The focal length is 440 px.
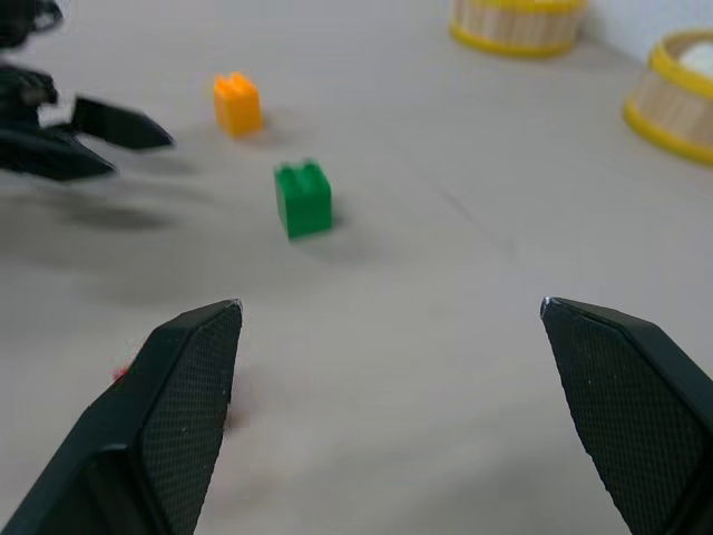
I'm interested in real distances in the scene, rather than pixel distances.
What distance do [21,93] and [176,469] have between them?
0.275 meters

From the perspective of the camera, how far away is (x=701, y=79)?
36.8 centimetres

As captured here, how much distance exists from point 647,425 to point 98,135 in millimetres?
347

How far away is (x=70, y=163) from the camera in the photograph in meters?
0.256

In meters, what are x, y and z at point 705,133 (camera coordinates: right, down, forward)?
(0.313, -0.118, 0.381)

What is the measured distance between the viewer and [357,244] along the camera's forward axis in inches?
11.22

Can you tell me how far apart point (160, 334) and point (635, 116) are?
499 mm

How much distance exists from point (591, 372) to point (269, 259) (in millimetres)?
214

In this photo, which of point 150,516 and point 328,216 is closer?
point 150,516

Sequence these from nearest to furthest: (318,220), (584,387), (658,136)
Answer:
(584,387)
(318,220)
(658,136)

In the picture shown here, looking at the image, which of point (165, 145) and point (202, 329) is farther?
point (165, 145)

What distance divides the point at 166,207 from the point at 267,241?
7.8 centimetres

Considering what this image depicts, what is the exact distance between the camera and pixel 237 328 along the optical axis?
9.9 cm

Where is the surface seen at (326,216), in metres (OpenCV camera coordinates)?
(-0.015, -0.033, 0.285)

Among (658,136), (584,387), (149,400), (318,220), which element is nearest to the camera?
(149,400)

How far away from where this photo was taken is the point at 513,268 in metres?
0.276

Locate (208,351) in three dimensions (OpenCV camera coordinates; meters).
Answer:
(-0.026, 0.015, 0.080)

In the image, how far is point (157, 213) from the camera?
0.293 m

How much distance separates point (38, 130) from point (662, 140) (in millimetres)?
497

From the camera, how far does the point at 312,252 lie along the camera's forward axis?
27.7cm

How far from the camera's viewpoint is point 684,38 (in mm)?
442

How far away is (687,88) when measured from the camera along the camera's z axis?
14.84 inches

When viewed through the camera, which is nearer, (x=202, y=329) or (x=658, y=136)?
(x=202, y=329)
